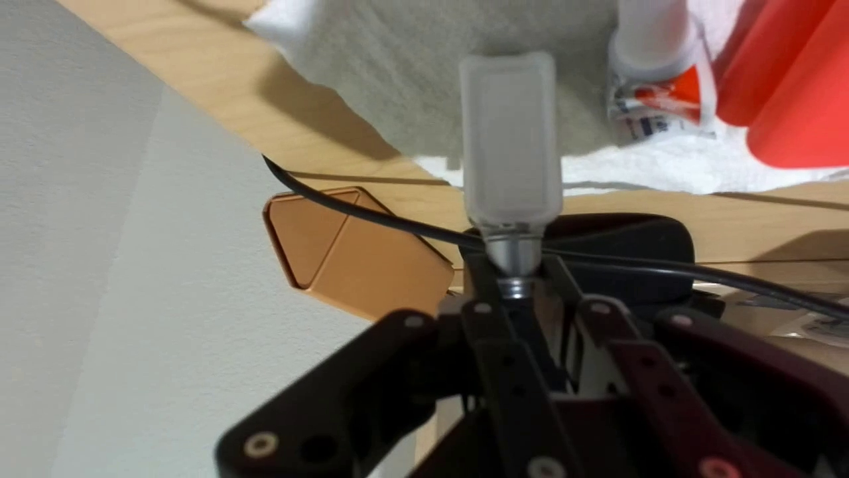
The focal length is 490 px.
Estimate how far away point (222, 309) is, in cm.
88.3
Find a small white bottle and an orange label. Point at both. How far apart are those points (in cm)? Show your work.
Small white bottle: pixel (511, 139), depth ≈ 15.9 cm
Orange label: pixel (686, 87), depth ≈ 14.6 cm
Gap in the image plane ≈ 5.2 cm
Depth gap = 15.9 - 14.6 = 1.3 cm
Straight-line distance = sqrt(gap in the image plane^2 + depth gap^2) = sqrt(5.2^2 + 1.3^2) = 5.4 cm
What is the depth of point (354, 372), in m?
0.101
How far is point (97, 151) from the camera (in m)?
0.966
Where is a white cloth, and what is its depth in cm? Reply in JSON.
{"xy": [410, 87], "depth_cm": 18.6}
